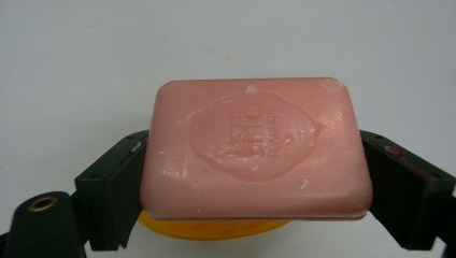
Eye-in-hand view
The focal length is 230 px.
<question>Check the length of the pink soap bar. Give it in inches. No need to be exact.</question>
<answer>about 3 inches</answer>
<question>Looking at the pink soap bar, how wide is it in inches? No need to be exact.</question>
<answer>about 2 inches</answer>
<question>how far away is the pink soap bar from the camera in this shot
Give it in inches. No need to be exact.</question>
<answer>about 3 inches</answer>
